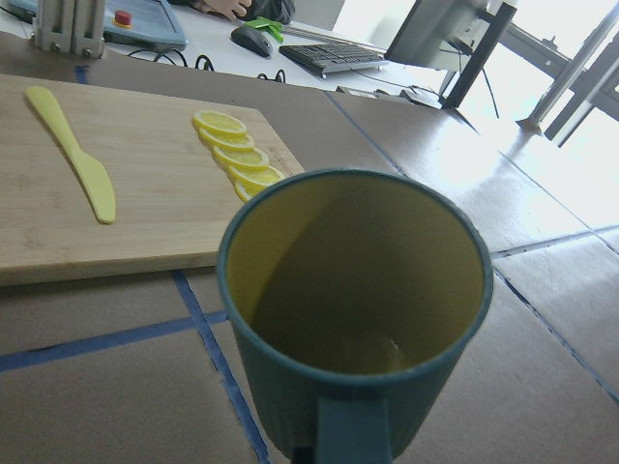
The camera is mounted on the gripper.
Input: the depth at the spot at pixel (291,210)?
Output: around 16.0 cm
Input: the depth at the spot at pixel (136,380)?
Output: around 26.9 cm
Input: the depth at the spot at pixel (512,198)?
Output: around 78.9 cm
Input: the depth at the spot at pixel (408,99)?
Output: around 130.3 cm
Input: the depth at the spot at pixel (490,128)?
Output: around 109.8 cm
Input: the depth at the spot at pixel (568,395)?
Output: around 43.3 cm
